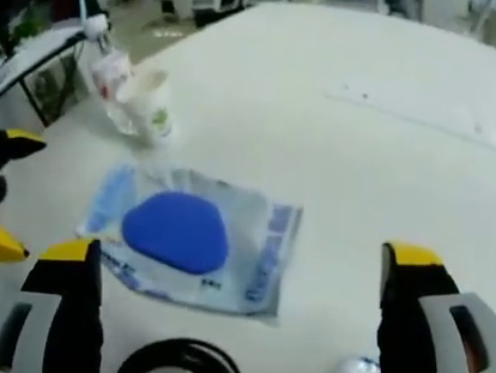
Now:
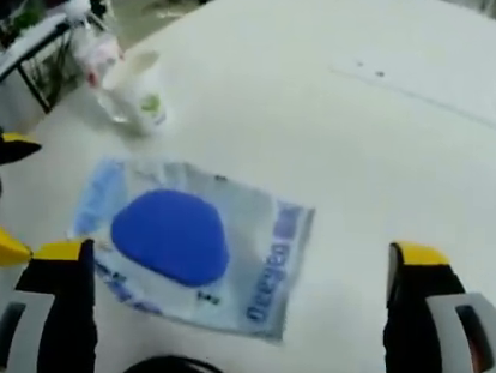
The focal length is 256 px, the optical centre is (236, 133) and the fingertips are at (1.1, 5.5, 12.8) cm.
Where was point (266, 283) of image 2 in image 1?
[263, 268]
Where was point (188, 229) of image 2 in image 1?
[193, 225]
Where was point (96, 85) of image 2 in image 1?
[108, 98]
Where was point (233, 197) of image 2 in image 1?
[233, 198]
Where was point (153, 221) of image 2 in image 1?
[161, 219]
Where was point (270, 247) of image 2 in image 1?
[265, 239]
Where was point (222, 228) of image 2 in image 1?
[223, 224]
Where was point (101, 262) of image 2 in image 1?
[111, 255]
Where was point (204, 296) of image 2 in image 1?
[207, 282]
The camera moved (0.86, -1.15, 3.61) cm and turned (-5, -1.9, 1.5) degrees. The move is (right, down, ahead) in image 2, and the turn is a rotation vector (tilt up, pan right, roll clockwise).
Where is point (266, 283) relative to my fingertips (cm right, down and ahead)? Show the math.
In image 1: (263, 268)
Lens distortion: too large to triangulate
Estimated depth ~ 14.4 cm
Right of the camera ~ 2.0 cm
Down from the camera ~ 9.7 cm
Offset = (right, down, depth) - fingertips = (2.0, 9.7, 14.4) - (1.1, 5.5, 12.8) = (0.9, 4.2, 1.6) cm
If I closed now, would that point be between the fingertips? no
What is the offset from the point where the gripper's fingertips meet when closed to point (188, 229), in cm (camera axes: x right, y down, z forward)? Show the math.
In image 1: (193, 225)
Lens distortion: small
With the camera's turn undone = (193, 225) rotated by (5, 1.9, -1.5) degrees = (205, 201)
Parallax in y = 201 - 229 = -28 px
Pixels from centre = 201 - 133 = 68 px
Depth = (focal length * move down - pixels from centre * move ahead) / parallax = (256 * (-1.15) - 68 * 3.61) / (-28) = (-294.4 - 245.48) / (-28) = -539.88 / (-28) = 19.3 cm
Right of the camera ~ -3.8 cm
Down from the camera ~ 7.7 cm
Offset = (right, down, depth) - fingertips = (-3.8, 7.7, 19.3) - (1.1, 5.5, 12.8) = (-4.9, 2.2, 6.5) cm
If I closed now, would that point be between the fingertips? no
